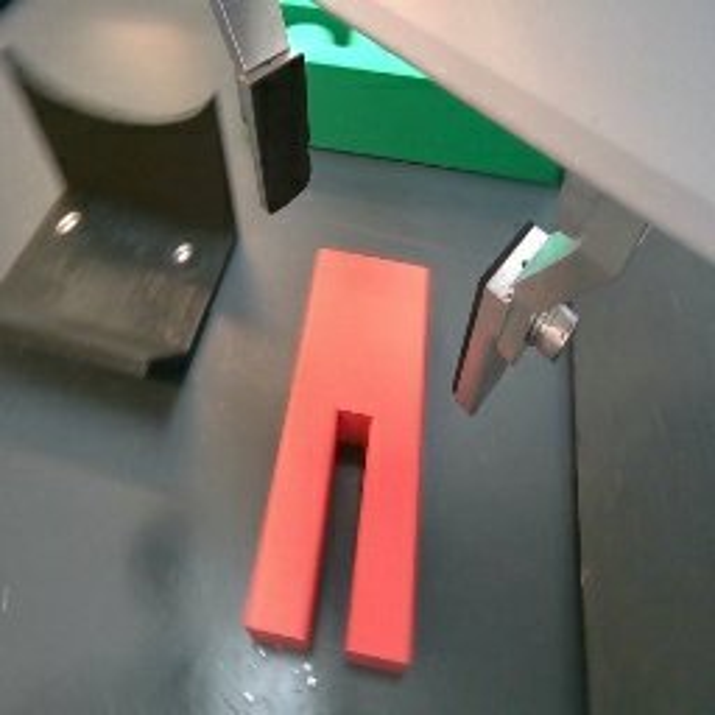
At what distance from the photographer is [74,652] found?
17.7 cm

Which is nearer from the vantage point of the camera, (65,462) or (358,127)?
(65,462)

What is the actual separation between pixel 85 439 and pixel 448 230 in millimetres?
232

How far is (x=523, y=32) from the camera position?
6.4 cm

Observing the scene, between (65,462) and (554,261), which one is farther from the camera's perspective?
(65,462)

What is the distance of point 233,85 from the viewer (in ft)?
1.163

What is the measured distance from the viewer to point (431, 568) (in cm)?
19.7

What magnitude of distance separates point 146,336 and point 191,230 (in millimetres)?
63

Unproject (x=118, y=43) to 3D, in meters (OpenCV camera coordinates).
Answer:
(-0.201, -0.205, 0.375)

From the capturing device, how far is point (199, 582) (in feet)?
0.626

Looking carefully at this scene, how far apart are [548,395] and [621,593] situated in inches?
3.34

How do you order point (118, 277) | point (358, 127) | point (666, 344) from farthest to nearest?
point (358, 127) > point (118, 277) > point (666, 344)

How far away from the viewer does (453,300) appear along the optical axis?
265mm

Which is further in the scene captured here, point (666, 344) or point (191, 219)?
point (191, 219)

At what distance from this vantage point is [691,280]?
209 millimetres

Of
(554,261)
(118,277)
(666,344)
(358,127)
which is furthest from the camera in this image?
(358,127)

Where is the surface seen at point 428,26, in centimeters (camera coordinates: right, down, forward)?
(1.4, -4.2, 7.4)

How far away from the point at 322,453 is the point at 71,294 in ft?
0.549

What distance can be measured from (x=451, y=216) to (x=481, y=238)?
0.079 ft

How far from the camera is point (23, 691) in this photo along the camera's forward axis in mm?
171

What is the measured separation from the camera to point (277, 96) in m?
0.152

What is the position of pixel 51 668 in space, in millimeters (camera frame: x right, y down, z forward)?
(-120, 95, 175)
